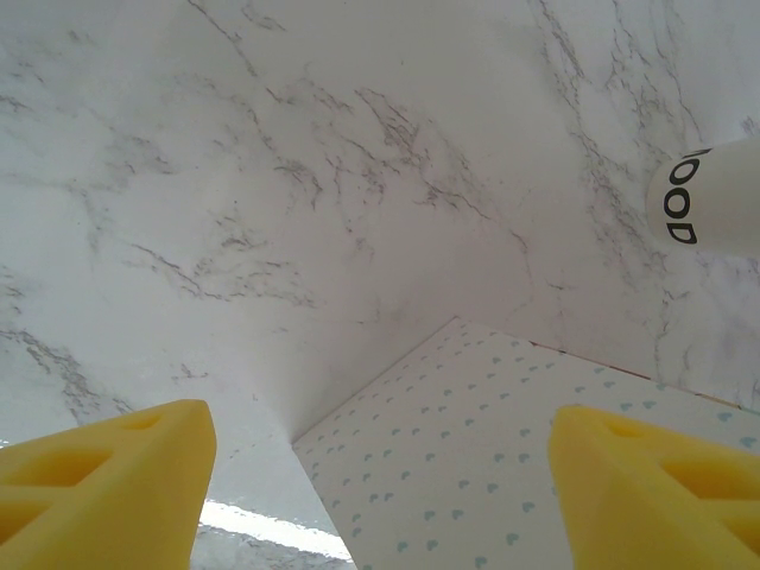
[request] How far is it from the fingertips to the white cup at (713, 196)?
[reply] roughly 0.27 m
